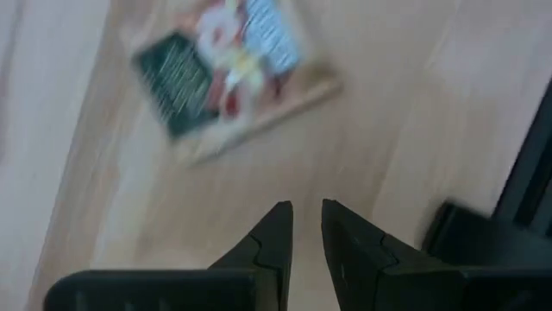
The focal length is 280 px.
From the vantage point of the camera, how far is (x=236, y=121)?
0.12 meters

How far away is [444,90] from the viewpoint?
11.2 cm

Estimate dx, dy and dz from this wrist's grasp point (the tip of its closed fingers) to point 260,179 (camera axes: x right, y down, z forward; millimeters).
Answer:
(-18, -10, 14)

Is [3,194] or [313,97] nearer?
[313,97]

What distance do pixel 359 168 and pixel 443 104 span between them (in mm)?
42

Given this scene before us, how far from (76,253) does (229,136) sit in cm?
9.9

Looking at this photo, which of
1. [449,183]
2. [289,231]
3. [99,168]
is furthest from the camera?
[99,168]

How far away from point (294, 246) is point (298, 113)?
5.8 centimetres

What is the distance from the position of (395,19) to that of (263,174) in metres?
0.08

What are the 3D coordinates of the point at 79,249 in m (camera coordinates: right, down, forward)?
(-0.099, 0.045, 0.138)

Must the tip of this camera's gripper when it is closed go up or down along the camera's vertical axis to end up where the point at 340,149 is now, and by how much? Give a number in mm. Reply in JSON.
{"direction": "up", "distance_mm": 23}

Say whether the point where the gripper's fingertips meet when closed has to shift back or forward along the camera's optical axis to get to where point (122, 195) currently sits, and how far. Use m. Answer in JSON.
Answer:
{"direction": "forward", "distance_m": 0.024}

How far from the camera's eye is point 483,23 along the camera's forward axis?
109mm

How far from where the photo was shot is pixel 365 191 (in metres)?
0.12

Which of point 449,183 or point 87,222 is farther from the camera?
point 87,222

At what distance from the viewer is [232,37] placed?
12.2cm

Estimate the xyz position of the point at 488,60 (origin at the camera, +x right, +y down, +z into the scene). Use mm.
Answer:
(83, -38, 109)

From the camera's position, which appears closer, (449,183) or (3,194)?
(449,183)

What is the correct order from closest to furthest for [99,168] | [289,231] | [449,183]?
[289,231]
[449,183]
[99,168]

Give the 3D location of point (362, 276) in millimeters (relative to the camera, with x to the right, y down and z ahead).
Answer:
(20, 29, 68)

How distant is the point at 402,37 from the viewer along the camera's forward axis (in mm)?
113

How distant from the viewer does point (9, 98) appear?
0.14 m

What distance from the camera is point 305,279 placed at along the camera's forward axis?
0.12 metres

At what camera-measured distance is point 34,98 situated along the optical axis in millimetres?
137

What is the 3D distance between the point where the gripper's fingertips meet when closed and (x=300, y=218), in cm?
1.5

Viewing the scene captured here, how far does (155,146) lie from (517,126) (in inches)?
6.03

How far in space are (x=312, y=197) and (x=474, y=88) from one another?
3.09 inches
